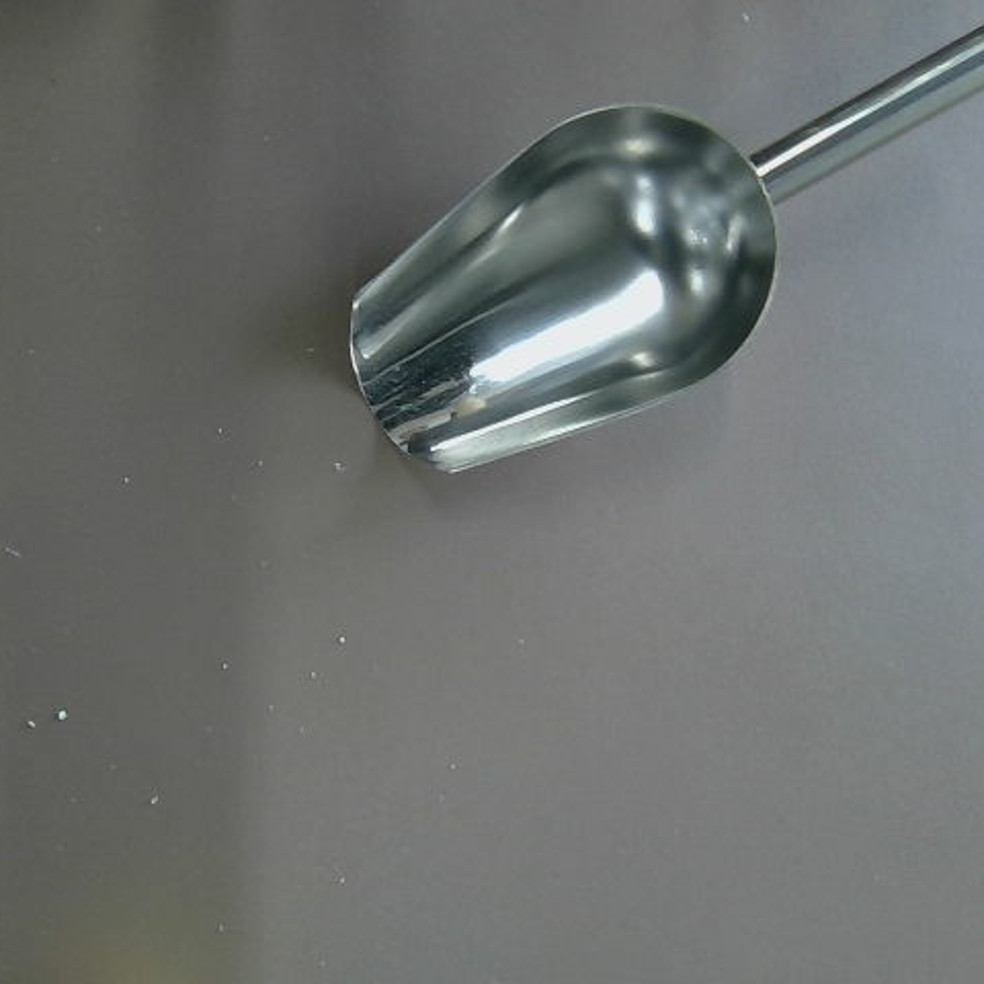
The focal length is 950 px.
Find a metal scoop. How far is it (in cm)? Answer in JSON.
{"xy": [581, 279], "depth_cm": 32.5}
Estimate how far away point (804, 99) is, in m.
0.35
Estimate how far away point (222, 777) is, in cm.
34.0
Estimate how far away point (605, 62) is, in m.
0.35
